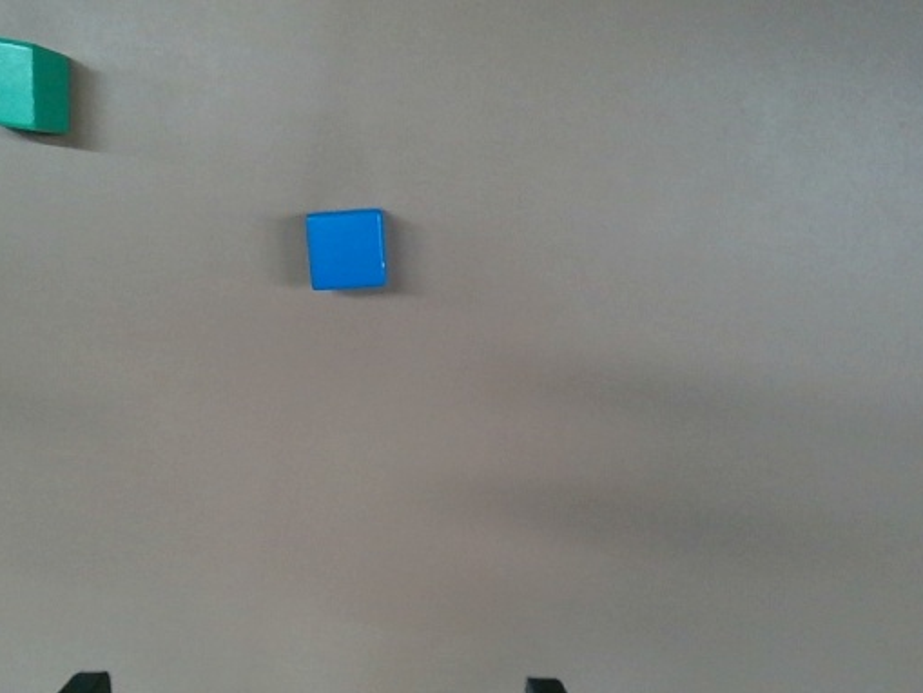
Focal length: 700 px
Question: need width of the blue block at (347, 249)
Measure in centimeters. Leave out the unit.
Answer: 5.3

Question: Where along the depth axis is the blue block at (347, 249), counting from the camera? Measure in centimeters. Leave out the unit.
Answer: 46.3

